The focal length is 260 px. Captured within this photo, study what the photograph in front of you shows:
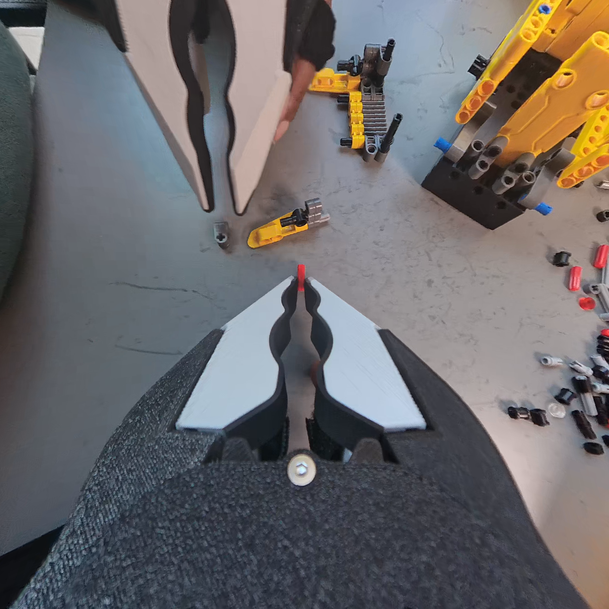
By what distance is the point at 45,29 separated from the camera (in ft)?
0.562

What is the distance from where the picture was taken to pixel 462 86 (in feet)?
0.605

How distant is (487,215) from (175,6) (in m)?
0.186

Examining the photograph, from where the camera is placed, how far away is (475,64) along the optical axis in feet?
0.559

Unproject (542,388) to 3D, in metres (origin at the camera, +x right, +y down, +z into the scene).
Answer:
(0.147, 0.052, 0.158)

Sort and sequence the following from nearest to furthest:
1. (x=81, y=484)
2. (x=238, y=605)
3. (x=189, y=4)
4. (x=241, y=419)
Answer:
(x=238, y=605), (x=241, y=419), (x=189, y=4), (x=81, y=484)

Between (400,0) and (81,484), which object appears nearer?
(81,484)

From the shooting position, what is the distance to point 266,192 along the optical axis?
6.53 inches

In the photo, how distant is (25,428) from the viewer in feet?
0.454

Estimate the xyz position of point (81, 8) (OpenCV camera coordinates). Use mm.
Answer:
(-153, -203, 175)

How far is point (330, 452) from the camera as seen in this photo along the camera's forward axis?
0.145 m

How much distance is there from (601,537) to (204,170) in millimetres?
298

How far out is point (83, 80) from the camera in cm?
16.8

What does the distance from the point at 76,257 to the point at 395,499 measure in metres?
0.197

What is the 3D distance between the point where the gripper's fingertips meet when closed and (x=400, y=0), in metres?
0.228

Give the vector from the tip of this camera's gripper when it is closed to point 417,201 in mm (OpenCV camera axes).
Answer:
(75, -54, 18)

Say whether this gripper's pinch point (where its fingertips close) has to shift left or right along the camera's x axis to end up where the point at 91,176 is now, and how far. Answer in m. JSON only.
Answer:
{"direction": "left", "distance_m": 0.133}

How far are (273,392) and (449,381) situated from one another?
0.428 feet

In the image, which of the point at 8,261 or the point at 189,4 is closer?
the point at 189,4

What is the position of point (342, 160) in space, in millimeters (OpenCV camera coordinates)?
(26, -97, 172)

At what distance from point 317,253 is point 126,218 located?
12.0 centimetres

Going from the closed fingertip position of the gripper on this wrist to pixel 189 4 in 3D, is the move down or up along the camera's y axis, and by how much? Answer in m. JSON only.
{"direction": "up", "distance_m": 0.104}

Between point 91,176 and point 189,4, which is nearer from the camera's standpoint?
point 189,4

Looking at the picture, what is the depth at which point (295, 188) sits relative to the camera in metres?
0.167

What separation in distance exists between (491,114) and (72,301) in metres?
0.271

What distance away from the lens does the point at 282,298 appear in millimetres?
114

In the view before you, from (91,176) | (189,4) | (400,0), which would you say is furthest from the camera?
(400,0)
